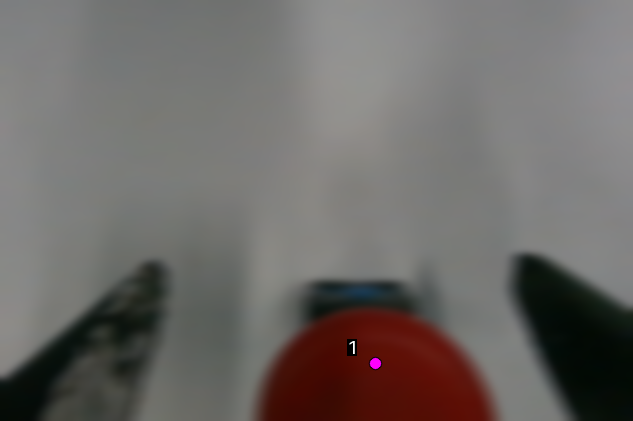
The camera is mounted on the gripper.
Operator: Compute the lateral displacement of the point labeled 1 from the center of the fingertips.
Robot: right by 0.4 centimeters
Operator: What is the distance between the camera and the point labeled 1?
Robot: approx. 7.8 centimeters
